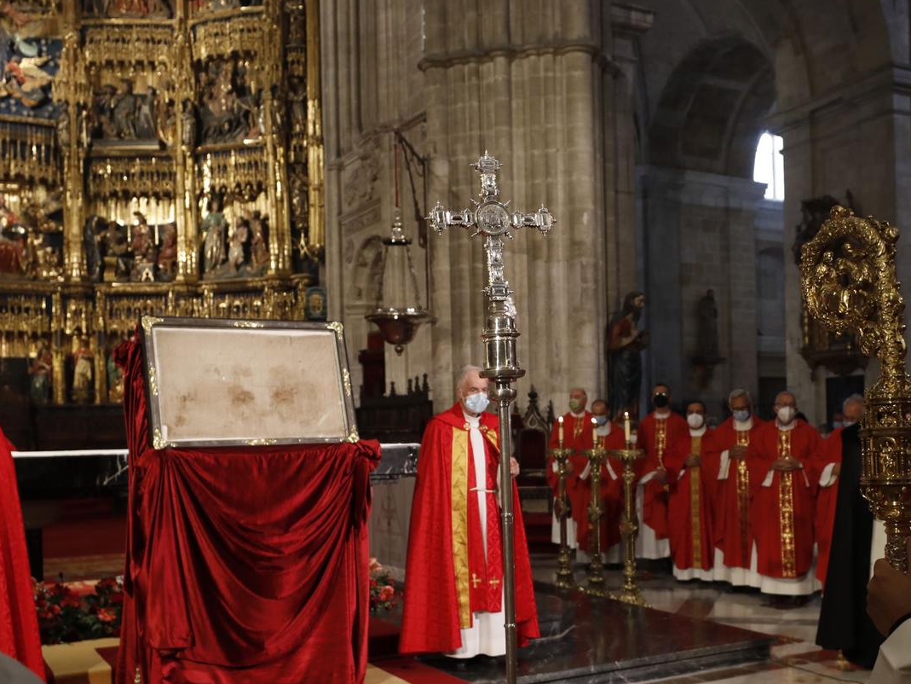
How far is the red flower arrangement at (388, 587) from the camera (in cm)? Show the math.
Endpoints: (373, 557), (373, 616)
Physical size ≈ 39.5 cm
Size in the image = 616 - 557 = 59 px
Focal length ≈ 1070 px
Distance from the camera = focal length * physical size / size in the image = 1070 * 39.5 / 59 = 716.4 cm
